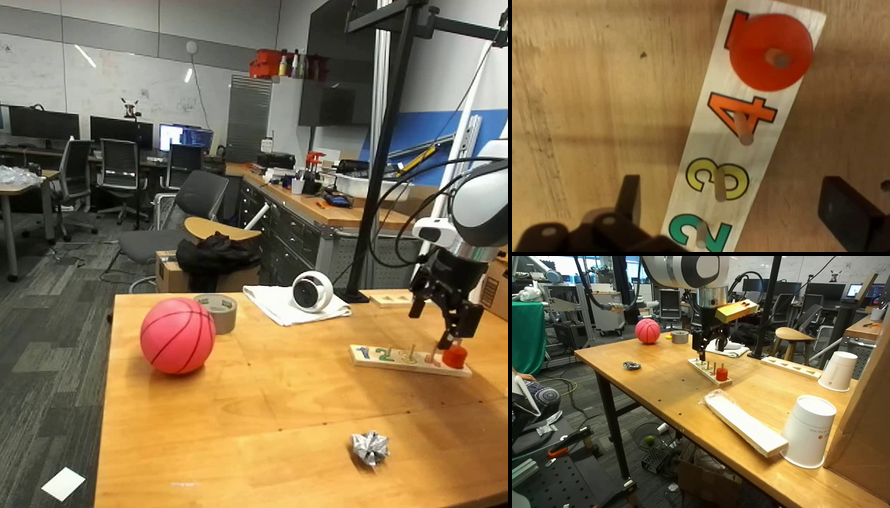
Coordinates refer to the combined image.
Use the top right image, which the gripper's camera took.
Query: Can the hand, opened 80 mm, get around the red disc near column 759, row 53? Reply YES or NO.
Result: YES
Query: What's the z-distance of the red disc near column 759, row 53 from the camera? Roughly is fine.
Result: 183 mm
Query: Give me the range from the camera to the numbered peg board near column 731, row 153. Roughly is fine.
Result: 223 mm
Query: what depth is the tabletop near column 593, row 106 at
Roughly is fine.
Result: 226 mm
